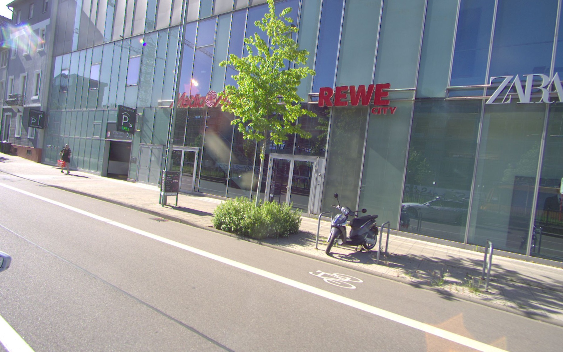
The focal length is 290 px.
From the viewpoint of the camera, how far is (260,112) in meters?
8.26

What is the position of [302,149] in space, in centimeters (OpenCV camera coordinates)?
(83, -140, 1207)

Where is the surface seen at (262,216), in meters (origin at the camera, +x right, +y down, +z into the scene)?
(-0.57, 0.86, 7.99)

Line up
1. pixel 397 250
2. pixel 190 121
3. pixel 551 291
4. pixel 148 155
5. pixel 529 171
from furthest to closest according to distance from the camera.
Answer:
pixel 148 155 → pixel 190 121 → pixel 529 171 → pixel 397 250 → pixel 551 291

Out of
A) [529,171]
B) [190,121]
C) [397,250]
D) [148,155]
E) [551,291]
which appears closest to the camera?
[551,291]

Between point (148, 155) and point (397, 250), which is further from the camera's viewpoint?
point (148, 155)

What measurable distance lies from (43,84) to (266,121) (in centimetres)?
2805

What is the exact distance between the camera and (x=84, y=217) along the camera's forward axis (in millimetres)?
7604

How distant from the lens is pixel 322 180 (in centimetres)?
1157

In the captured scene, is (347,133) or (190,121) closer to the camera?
(347,133)

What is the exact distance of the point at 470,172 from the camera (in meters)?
9.01

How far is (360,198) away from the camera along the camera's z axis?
1077cm

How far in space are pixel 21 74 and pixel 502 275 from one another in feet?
131

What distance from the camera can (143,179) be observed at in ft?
58.3

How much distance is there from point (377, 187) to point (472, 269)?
13.7ft

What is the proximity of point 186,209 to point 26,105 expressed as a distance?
2817cm

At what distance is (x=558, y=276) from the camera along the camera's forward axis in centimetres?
696

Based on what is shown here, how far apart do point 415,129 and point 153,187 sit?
14386 millimetres

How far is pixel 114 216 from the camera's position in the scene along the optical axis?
27.8ft

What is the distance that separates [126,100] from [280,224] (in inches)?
651

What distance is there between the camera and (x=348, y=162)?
1122 centimetres

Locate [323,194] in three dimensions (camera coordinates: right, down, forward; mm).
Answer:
(1647, 420, 11592)

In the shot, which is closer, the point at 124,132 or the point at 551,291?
the point at 551,291
